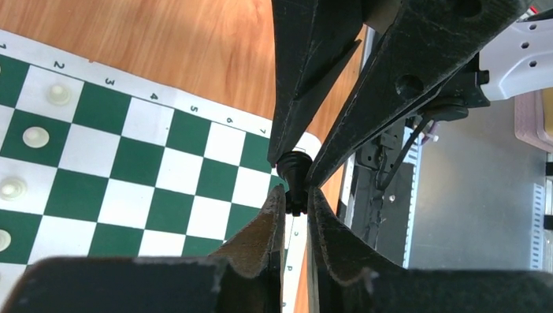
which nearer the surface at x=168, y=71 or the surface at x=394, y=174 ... The surface at x=168, y=71
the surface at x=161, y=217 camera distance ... 31.1 centimetres
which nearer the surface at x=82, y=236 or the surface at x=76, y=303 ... The surface at x=76, y=303
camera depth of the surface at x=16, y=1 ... 27.5 centimetres
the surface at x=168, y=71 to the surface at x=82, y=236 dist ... 15.9 centimetres
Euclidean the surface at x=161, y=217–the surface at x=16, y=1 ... 20.3 centimetres
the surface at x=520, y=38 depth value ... 28.7 centimetres
